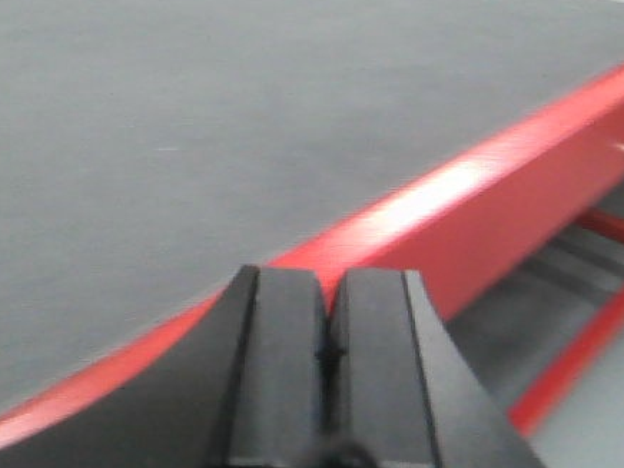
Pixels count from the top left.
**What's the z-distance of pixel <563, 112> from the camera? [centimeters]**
47 centimeters.

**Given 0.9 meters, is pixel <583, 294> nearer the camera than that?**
No.

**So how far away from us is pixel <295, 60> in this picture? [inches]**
24 inches.

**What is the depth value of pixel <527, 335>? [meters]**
1.60 meters.

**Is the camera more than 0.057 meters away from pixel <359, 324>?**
Yes.

